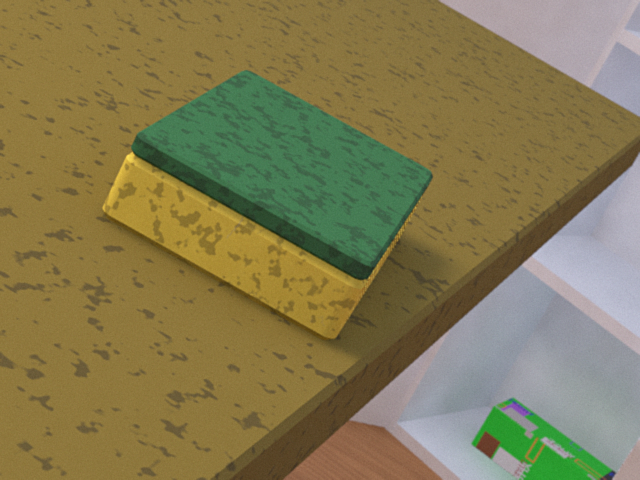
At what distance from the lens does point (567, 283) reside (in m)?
1.908

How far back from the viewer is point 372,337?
41.9cm

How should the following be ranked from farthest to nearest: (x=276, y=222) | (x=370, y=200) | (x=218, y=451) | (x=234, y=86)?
(x=234, y=86) → (x=370, y=200) → (x=276, y=222) → (x=218, y=451)

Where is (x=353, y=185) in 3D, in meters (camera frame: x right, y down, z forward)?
(0.010, -0.016, 0.442)

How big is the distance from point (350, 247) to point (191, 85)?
0.169 meters

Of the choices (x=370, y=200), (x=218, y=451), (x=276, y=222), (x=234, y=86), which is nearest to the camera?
(x=218, y=451)

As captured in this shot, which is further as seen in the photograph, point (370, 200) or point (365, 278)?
point (370, 200)

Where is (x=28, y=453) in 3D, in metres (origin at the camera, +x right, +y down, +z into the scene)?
(-0.056, 0.041, 0.291)

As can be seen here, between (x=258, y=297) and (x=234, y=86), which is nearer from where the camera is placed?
(x=258, y=297)

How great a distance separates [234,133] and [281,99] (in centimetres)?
5.6

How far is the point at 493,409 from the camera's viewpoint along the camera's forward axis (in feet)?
6.857

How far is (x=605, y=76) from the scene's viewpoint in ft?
6.233

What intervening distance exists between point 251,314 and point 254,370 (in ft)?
0.100

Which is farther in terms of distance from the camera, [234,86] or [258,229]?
[234,86]

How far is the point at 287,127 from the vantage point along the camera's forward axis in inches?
18.18

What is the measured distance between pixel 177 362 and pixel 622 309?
1.621 metres

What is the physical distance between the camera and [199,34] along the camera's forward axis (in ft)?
1.999

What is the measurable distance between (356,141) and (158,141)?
10.1 centimetres

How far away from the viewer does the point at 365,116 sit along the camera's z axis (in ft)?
2.025

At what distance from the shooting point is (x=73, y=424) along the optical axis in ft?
1.009

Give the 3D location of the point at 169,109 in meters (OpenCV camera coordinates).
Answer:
(-0.050, -0.044, 0.510)

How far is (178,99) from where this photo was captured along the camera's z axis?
52.4cm

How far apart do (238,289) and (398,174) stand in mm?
91
